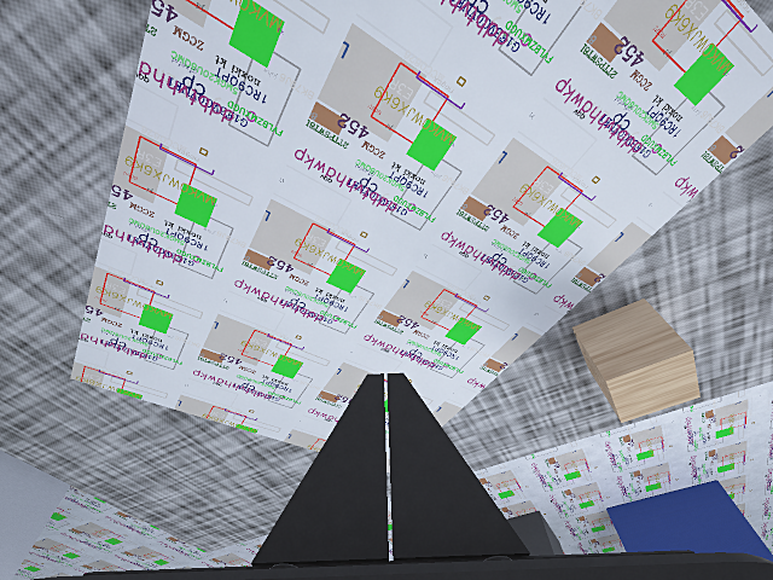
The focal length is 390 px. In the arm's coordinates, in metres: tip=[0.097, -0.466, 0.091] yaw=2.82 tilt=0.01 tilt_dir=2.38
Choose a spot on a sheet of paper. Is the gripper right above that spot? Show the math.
Sheet of paper: pixel (395, 190)
Spot straight below the gripper: (380, 256)
Gap right in the picture ≈ 0.007 m
Gap up in the picture ≈ 0.032 m
Picture right, in the arm's axes = (cos(yaw), sin(yaw)) = (cos(2.82), sin(2.82)) = (-0.949, 0.316)
Picture up, in the arm's axes = (-sin(yaw), cos(yaw)) = (-0.316, -0.949)
Move = gap right × picture right + gap up × picture up = 0.007 × (-0.949, 0.316) + 0.032 × (-0.316, -0.949) = (-0.017, -0.028) m
New position = tip + move = (0.097, -0.466) + (-0.017, -0.028) = (0.080, -0.494) m
Distance to move = √((-0.017)² + (-0.028)²) = 0.033 m
Lined up (within 0.02 m)? 0.033 ≥ 0.02, so no
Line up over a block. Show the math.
Block: pixel (638, 360)
Spot straight below the gripper: (380, 256)
Gap right in the picture ≈ 0.116 m
Gap up in the picture ≈ -0.040 m
Picture right, in the arm's axes = (cos(yaw), sin(yaw)) = (cos(2.82), sin(2.82)) = (-0.949, 0.316)
Picture up, in the arm's axes = (-sin(yaw), cos(yaw)) = (-0.316, -0.949)
Move = gap right × picture right + gap up × picture up = 0.116 × (-0.949, 0.316) + (-0.040) × (-0.316, -0.949) = (-0.097, 0.075) m
New position = tip + move = (0.097, -0.466) + (-0.097, 0.075) = (0.000, -0.391) m
Distance to move = √((-0.097)² + 0.075²) = 0.123 m
Lined up before the move (within 0.02 m)? 0.123 ≥ 0.02, so no
